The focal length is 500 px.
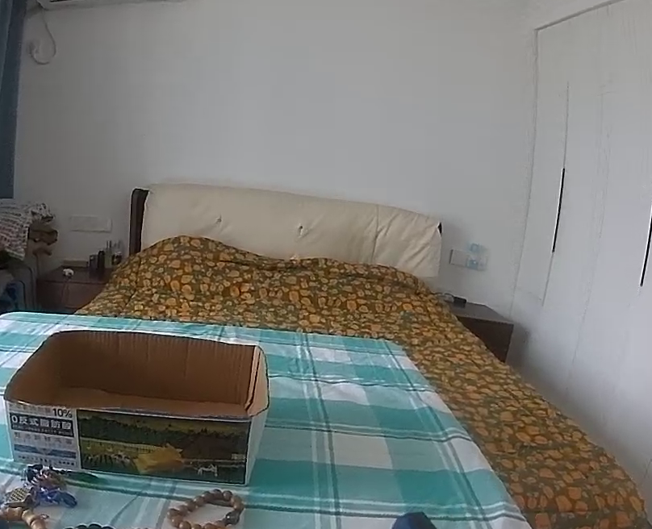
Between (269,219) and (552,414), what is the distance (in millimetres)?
1729

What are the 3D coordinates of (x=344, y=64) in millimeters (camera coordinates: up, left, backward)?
(1177, -167, -2758)

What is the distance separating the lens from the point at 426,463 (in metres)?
0.599

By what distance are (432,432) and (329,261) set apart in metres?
2.006

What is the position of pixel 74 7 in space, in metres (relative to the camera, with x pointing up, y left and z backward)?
(1.642, 1.344, -2.435)

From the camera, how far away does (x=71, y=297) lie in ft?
8.232

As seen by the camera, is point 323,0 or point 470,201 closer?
point 323,0

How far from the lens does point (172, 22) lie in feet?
8.418

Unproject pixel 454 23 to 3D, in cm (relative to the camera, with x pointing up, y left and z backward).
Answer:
(153.0, -88.5, -281.3)

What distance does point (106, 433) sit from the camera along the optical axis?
1.487 feet

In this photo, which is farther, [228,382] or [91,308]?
[91,308]

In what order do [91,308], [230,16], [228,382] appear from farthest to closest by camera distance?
[230,16] → [91,308] → [228,382]

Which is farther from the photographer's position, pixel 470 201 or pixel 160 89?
pixel 470 201

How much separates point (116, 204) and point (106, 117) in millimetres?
532

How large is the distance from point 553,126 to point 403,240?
1.254 m

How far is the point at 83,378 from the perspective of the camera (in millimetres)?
631

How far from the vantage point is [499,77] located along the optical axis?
2.903 m

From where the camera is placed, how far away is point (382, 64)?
2790 mm

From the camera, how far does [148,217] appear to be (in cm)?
260.5

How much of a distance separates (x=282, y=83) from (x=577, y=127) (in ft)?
5.559

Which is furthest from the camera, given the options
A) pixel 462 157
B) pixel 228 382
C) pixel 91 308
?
pixel 462 157

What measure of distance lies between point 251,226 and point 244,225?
1.53 inches

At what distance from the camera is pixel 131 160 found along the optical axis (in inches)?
104.84
